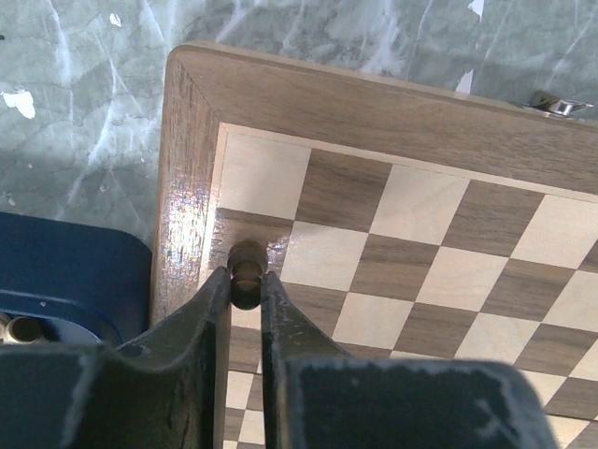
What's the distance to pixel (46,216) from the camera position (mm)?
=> 181 mm.
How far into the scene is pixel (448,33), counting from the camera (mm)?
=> 154 mm.
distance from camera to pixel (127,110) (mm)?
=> 160 mm.
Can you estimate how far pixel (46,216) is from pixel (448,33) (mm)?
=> 190 mm.
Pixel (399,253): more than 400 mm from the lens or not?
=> Nope.
